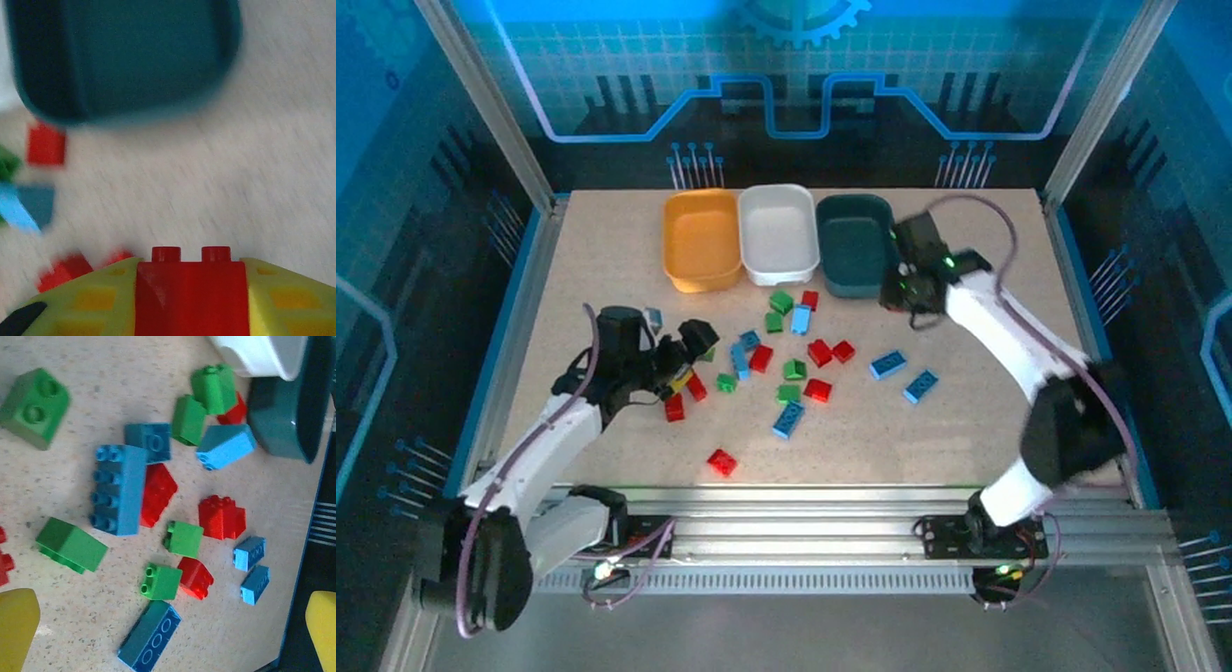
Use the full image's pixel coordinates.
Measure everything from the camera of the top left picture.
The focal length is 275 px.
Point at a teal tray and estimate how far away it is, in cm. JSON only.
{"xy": [124, 56], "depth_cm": 25.1}
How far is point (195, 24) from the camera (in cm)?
24.1
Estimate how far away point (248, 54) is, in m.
0.237
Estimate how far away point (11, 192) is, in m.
0.215
